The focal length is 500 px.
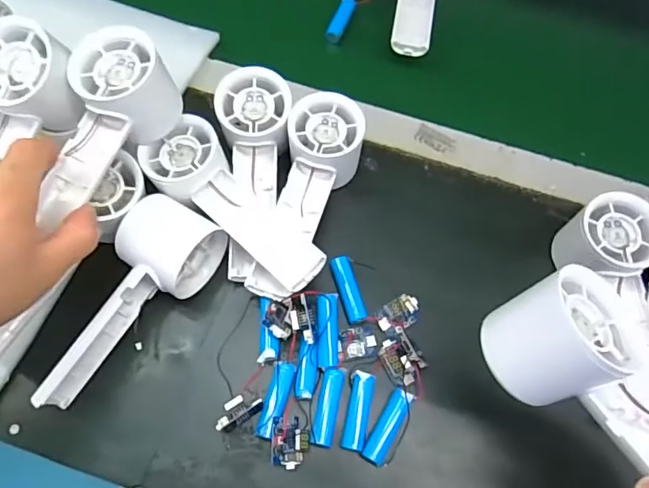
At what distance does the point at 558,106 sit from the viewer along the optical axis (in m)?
0.941

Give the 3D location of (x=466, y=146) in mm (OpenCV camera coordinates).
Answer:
(124, -85, 437)

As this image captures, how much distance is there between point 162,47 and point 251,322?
264 millimetres

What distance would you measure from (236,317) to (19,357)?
0.152 meters

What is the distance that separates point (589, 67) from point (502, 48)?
0.701 feet

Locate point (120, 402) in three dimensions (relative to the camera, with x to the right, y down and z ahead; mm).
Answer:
(-140, 109, 344)

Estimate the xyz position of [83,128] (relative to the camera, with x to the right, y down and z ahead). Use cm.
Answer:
(-16.0, -7.6, 33.2)

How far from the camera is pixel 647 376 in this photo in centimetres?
33.9

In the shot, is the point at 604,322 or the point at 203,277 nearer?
the point at 604,322

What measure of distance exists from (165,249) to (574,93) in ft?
2.804

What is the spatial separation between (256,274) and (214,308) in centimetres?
4.6

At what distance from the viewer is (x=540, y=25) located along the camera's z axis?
995 millimetres

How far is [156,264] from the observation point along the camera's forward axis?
33.2 cm

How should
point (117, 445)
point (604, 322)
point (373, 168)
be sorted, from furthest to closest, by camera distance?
point (373, 168), point (117, 445), point (604, 322)

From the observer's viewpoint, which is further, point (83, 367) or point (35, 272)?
point (83, 367)

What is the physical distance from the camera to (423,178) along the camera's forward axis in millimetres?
422

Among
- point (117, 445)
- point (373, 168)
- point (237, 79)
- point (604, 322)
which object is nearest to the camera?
point (604, 322)

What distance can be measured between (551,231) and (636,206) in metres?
0.062

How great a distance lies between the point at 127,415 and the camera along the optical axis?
0.341m

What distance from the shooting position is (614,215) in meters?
0.358

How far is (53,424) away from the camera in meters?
0.336

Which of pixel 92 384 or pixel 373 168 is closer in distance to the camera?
pixel 92 384

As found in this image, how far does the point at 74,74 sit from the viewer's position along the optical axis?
0.320 meters
